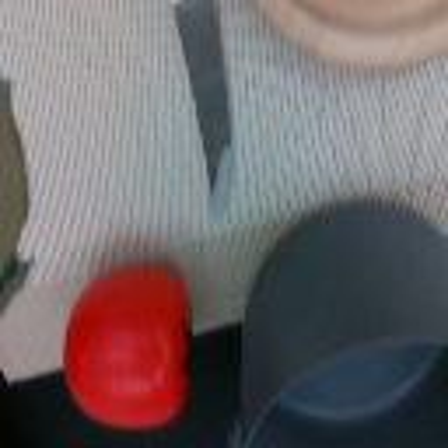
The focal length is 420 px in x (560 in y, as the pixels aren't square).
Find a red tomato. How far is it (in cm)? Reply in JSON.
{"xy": [127, 348], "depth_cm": 17.8}
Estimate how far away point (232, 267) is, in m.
0.21
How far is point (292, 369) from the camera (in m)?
0.16
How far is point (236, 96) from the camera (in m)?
0.17
